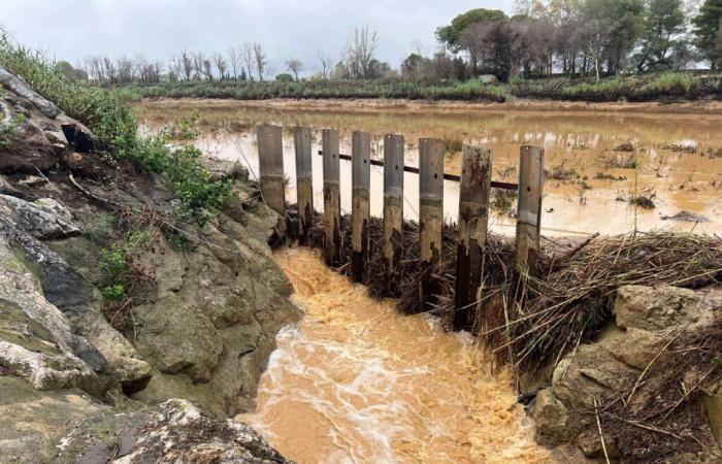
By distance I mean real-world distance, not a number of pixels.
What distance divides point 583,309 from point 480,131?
17.3 m

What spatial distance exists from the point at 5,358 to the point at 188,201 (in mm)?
3880

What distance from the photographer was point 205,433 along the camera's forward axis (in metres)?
2.26

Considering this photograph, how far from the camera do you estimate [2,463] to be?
196 cm

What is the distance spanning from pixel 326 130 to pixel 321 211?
8.09 ft

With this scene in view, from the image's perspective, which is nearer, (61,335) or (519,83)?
(61,335)

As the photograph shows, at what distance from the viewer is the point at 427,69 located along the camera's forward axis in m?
45.7

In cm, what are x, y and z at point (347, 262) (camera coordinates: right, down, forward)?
(-22, 47, 805)

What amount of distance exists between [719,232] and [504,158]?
7.56 metres

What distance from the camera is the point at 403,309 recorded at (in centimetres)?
703

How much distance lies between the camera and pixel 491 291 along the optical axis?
6.22 m

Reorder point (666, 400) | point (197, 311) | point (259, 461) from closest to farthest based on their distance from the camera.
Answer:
point (259, 461)
point (666, 400)
point (197, 311)

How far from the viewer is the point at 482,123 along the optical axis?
25.0m

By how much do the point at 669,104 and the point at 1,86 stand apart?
32.1 m

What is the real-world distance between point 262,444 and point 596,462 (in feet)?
10.6

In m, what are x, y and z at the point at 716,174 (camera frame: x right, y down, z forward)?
(8.61, -1.39, 12.53)

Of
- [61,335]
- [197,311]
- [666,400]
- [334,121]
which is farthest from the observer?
[334,121]

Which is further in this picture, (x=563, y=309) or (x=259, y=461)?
(x=563, y=309)

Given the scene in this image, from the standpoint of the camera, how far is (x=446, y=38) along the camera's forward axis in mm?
54062

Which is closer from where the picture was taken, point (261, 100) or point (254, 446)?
point (254, 446)

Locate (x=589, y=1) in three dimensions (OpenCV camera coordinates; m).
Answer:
(20.25, -20.43, 45.84)

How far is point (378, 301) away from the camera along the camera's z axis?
7344mm

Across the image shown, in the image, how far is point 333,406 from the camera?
5.14 metres
